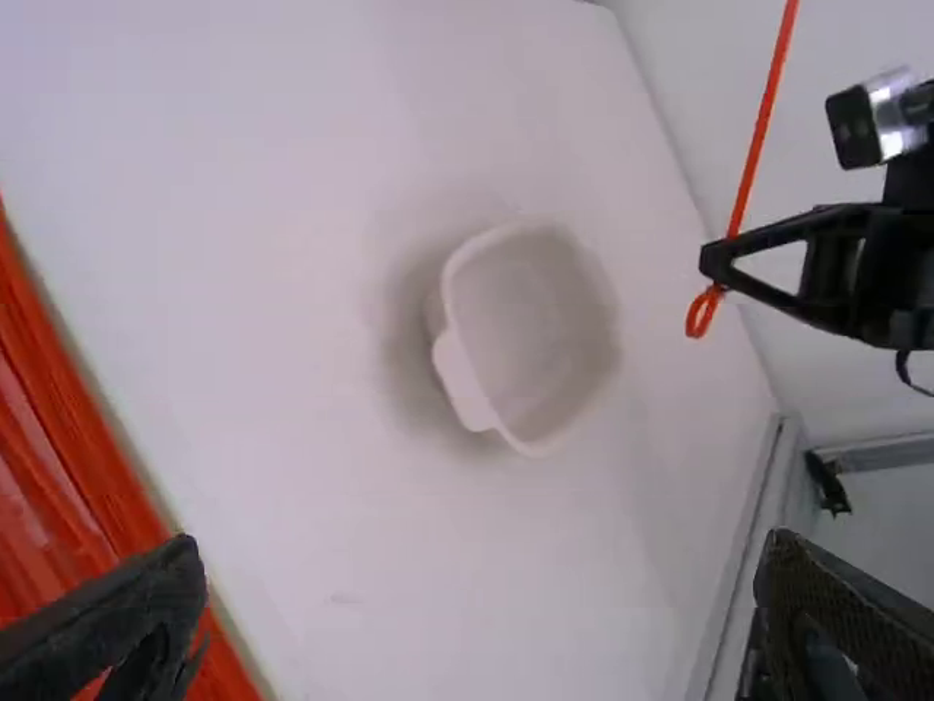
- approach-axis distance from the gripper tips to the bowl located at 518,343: 12.9 in
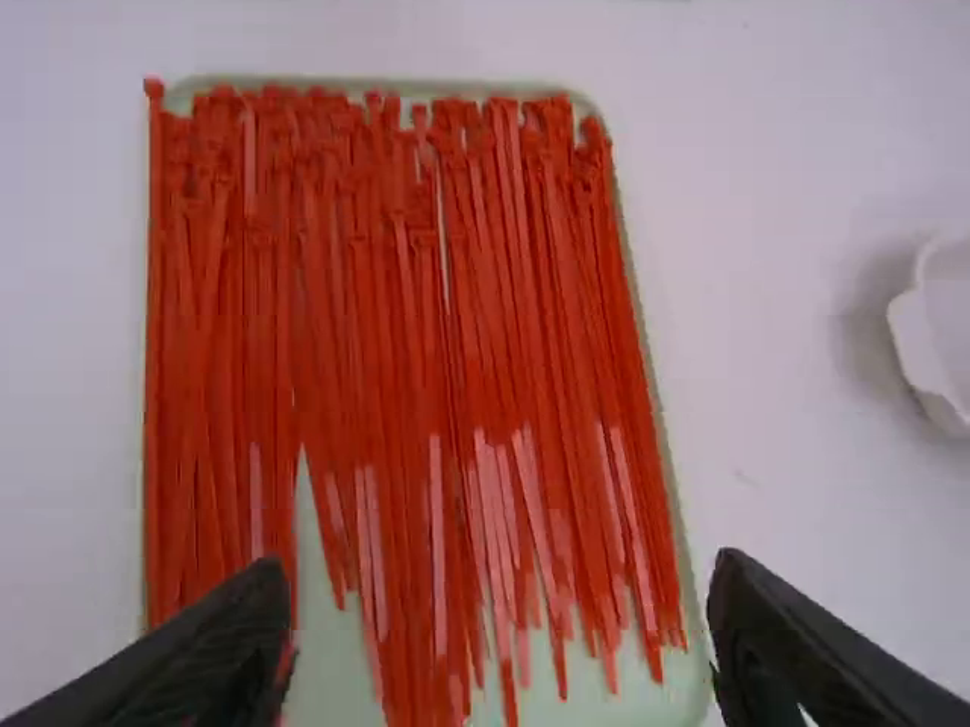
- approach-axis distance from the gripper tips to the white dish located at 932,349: 9.3 in
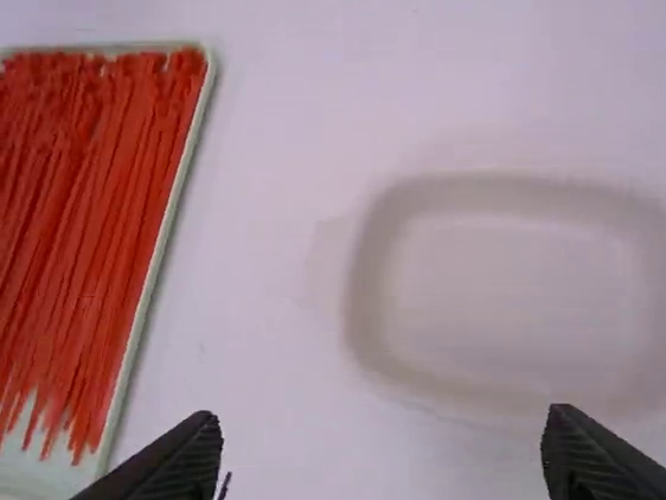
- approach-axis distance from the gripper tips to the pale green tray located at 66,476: 6.1 in
